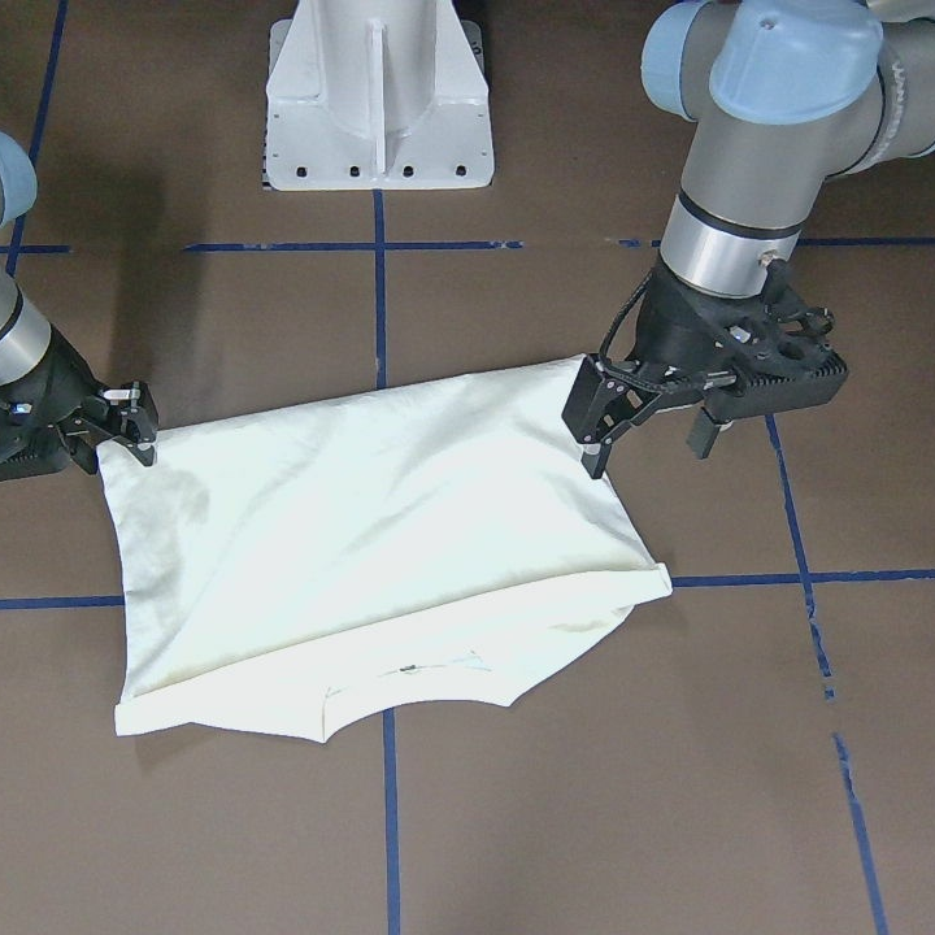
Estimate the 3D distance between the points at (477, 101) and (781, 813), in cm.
83.4
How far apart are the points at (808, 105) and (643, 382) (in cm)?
20.1
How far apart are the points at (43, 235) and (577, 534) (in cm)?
66.1
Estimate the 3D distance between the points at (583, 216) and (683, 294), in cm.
52.1
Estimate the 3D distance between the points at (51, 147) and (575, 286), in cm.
62.0
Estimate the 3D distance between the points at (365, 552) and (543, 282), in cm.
37.2
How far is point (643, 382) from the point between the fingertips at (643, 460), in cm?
9.8
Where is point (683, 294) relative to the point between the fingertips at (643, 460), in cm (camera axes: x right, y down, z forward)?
-0.7, -9.8, -14.1
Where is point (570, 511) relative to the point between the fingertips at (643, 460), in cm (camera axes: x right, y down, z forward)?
-3.2, 4.5, 16.8
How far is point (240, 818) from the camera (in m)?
0.750
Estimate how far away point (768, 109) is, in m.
0.453
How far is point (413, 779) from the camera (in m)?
0.765
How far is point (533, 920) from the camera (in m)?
0.724
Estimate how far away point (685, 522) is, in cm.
87.8
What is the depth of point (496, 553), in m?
0.845
